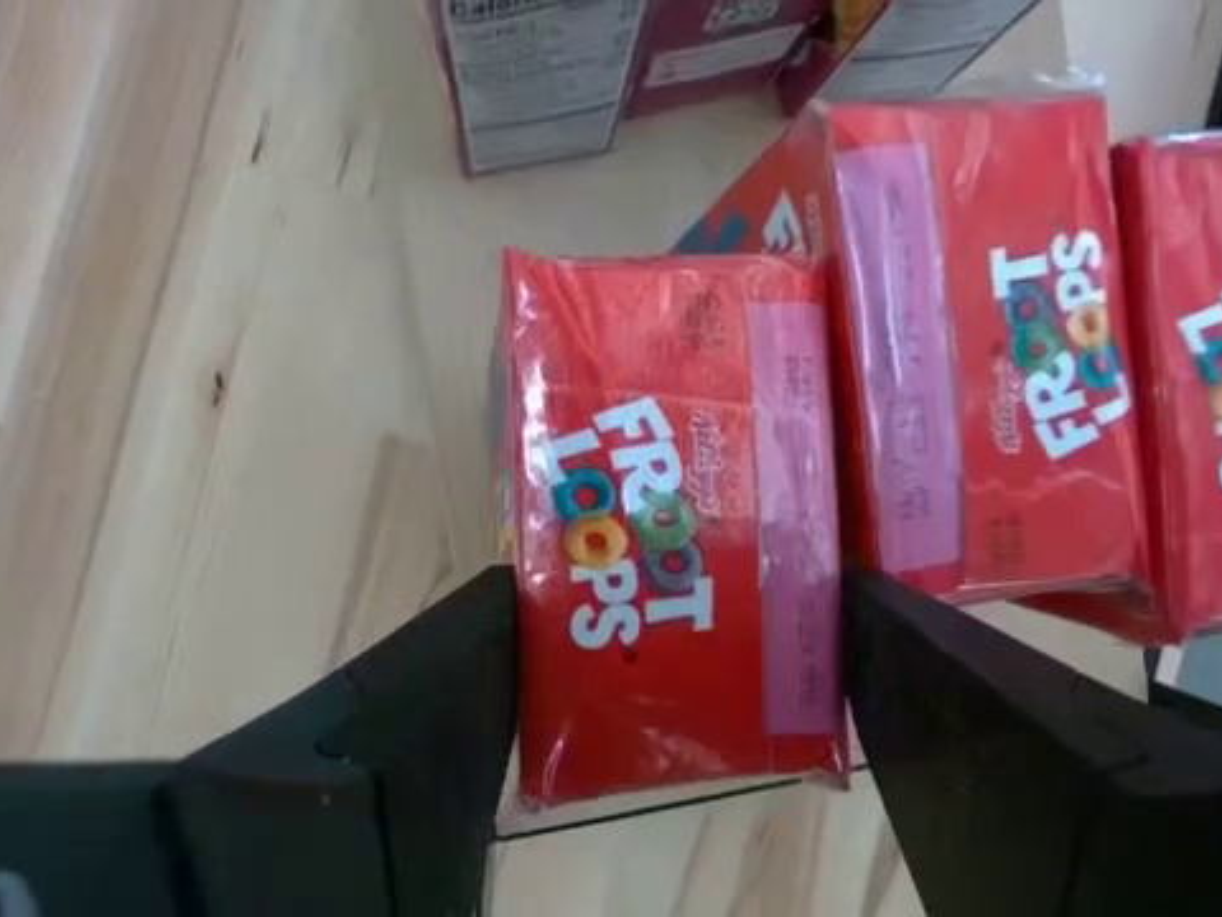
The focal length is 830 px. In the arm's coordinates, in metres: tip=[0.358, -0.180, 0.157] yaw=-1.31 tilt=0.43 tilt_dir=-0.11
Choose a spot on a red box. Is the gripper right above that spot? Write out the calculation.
Red box: pixel (668, 469)
Spot straight below the gripper: (680, 602)
Gap right in the image ≈ -0.005 m
Gap up in the image ≈ 0.017 m
Image right, in the arm's axes = (cos(yaw), sin(yaw)) = (cos(-1.31), sin(-1.31)) = (0.258, -0.966)
Image up, in the arm's axes = (-sin(yaw), cos(yaw)) = (0.966, 0.258)
Move = gap right × image right + gap up × image up = -0.005 × (0.258, -0.966) + 0.017 × (0.966, 0.258) = (0.015, 0.009) m
New position = tip + move = (0.358, -0.180) + (0.015, 0.009) = (0.373, -0.171) m
Distance to move = √(0.015² + 0.009²) = 0.017 m
Lined up (within 0.02 m)? 0.017 < 0.02, so yes
